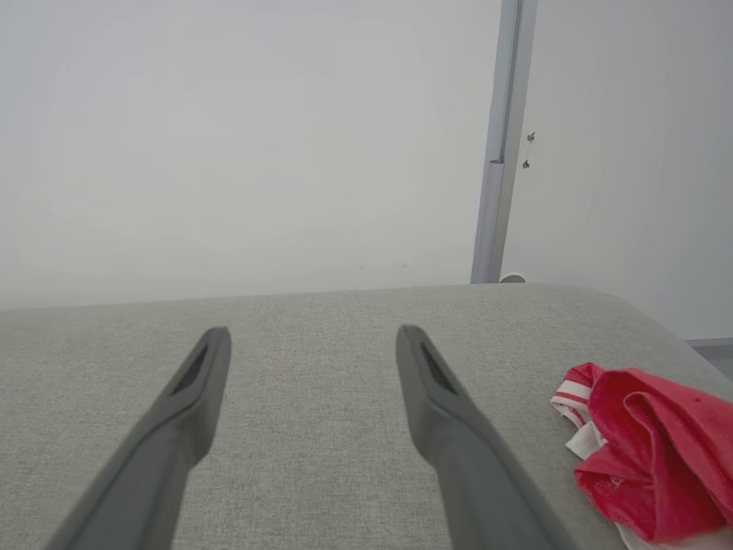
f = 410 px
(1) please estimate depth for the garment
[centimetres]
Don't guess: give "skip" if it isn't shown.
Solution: Approx. 19.3 cm.
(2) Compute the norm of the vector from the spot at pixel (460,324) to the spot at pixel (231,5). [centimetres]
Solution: Approx. 44.5 cm.
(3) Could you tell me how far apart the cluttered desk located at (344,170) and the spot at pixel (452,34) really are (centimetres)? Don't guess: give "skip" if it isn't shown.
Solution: skip
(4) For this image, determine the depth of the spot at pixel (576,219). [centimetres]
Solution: Approx. 67.0 cm.
